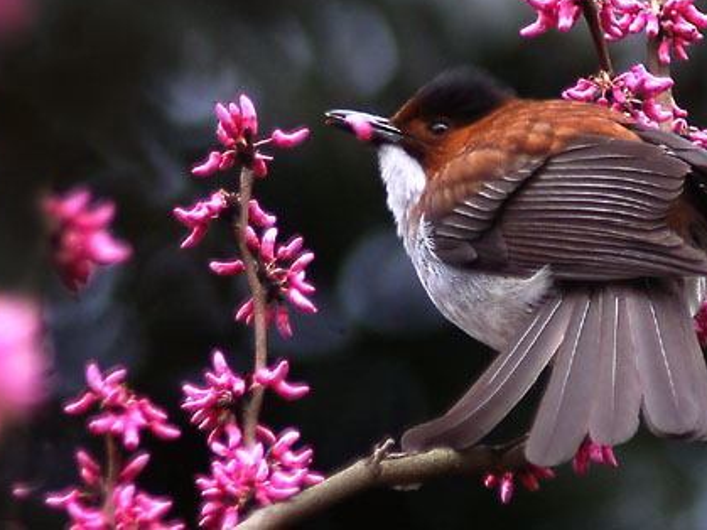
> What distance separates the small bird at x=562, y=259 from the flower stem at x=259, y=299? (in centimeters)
11.7 cm
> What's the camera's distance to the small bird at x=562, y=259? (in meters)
0.577 m
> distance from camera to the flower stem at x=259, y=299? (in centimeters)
49.0 cm
